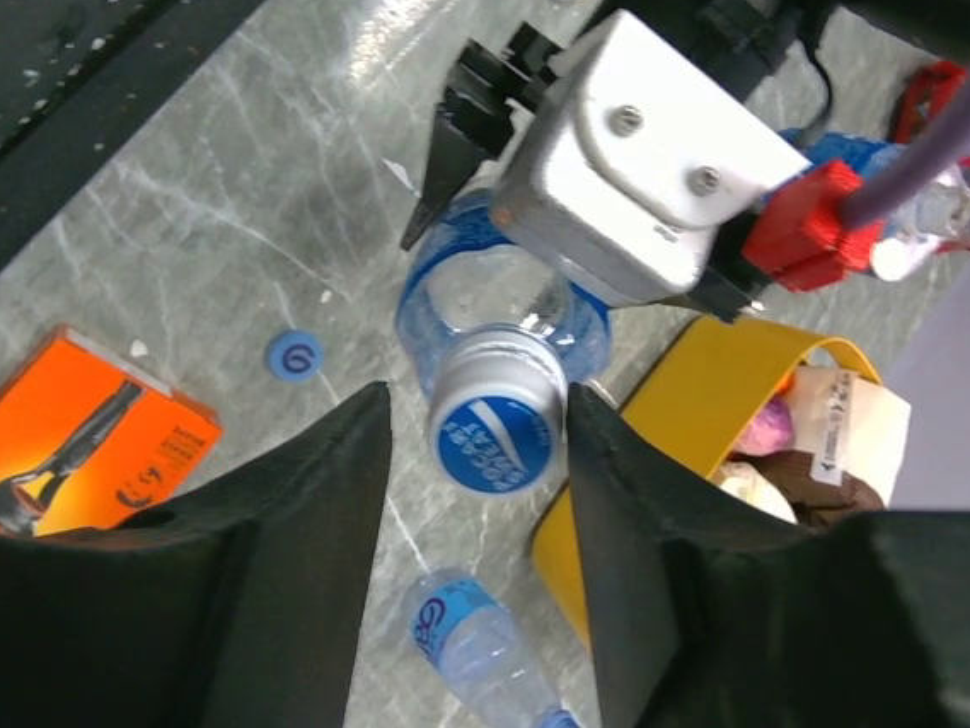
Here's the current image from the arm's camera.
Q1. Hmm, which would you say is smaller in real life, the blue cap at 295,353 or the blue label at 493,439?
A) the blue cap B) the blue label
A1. B

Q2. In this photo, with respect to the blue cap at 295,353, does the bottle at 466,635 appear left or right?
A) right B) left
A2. A

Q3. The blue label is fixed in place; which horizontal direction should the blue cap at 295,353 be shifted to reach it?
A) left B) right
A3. B

